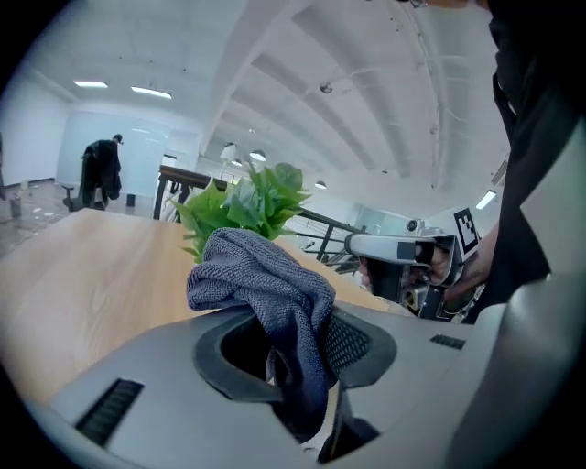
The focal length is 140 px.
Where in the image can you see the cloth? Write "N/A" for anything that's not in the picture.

(265, 276)

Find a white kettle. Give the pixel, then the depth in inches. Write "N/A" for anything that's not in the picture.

N/A

